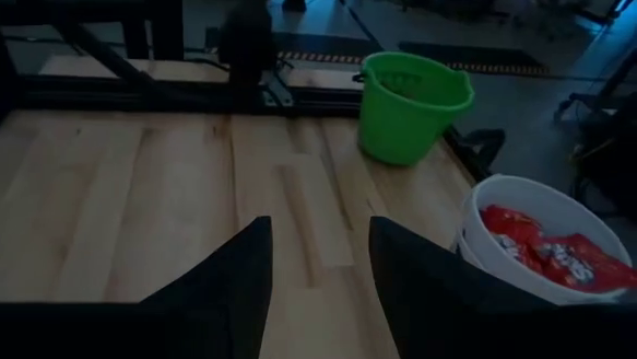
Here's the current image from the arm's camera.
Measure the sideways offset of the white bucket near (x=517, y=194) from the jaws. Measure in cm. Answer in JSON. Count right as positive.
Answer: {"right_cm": 24.7}
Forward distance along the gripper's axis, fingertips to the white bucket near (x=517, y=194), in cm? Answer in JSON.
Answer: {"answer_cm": 27.1}
